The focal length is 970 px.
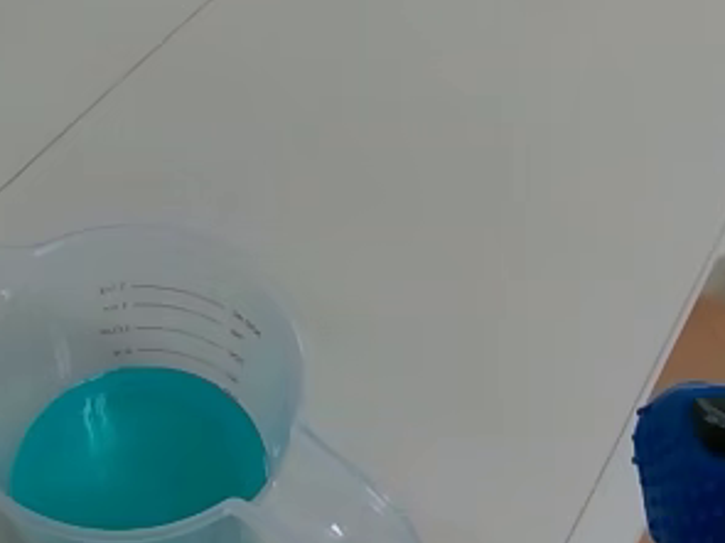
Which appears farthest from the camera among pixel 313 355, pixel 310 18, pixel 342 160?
pixel 310 18

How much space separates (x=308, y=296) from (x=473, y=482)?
99mm

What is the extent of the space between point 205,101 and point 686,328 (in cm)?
23.4

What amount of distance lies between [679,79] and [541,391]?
0.670 ft

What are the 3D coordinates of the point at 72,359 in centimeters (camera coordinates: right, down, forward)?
(-9.2, 2.8, 30.2)

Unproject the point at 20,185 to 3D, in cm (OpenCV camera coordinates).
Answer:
(-13.9, -3.5, 39.5)

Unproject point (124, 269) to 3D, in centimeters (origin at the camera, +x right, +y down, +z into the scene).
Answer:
(-7.0, 0.0, 28.1)

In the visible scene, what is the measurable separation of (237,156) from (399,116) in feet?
0.257

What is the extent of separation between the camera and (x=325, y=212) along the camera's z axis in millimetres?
410

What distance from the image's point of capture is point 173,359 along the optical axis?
310 mm

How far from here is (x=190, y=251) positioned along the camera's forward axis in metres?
0.279

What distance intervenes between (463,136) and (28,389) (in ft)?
0.769

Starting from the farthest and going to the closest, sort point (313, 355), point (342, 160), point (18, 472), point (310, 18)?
point (310, 18) → point (342, 160) → point (313, 355) → point (18, 472)

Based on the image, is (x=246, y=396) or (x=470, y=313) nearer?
(x=246, y=396)

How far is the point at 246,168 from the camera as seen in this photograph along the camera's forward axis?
1.371ft

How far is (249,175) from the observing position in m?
0.416

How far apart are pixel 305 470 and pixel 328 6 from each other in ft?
0.987

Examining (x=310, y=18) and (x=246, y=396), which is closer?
(x=246, y=396)

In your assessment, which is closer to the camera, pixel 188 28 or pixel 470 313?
pixel 470 313

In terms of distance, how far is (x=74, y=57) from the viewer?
1.450 feet

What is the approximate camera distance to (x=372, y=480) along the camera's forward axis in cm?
33.8

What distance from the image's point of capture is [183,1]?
1.557 ft

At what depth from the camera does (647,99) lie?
0.481 meters
